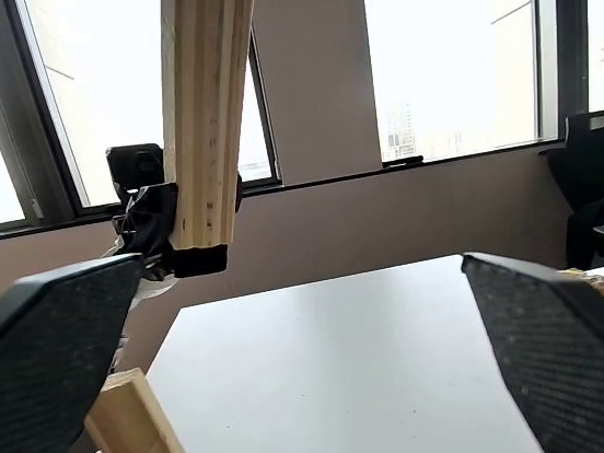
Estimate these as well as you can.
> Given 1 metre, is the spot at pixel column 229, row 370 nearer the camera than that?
yep
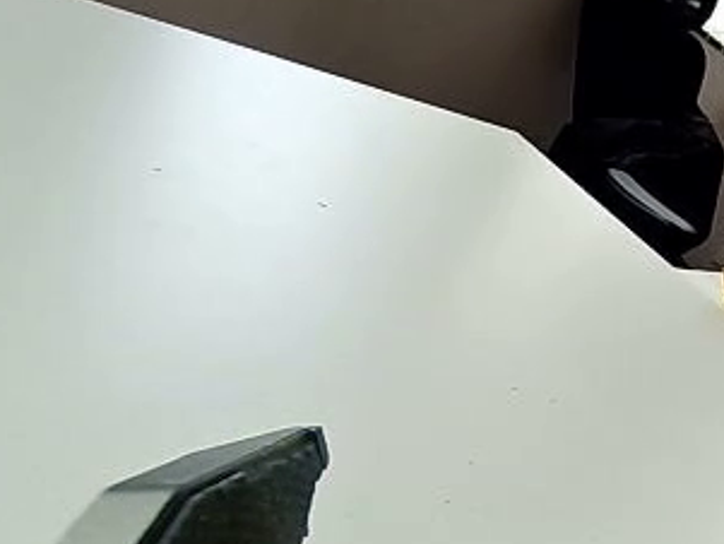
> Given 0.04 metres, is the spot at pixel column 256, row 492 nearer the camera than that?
nope
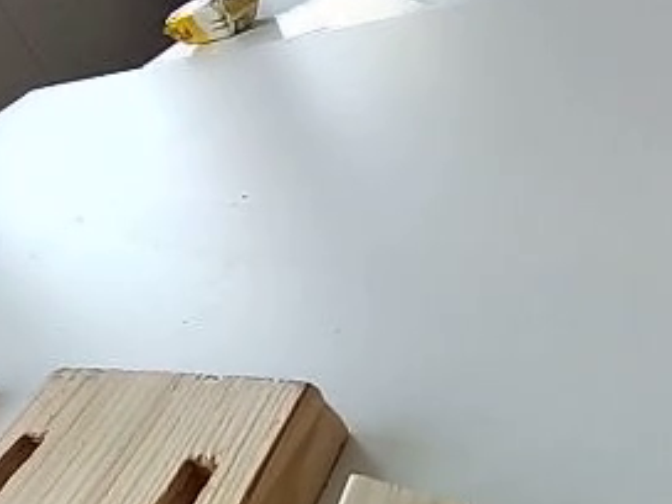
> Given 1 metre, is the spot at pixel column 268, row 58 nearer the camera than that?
yep
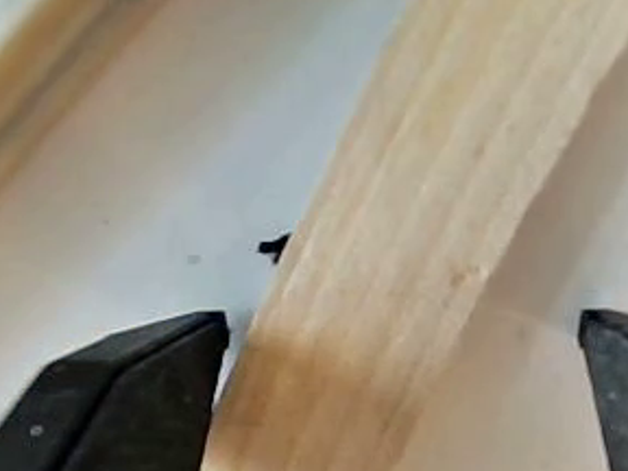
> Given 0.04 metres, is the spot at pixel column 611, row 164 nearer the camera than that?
nope
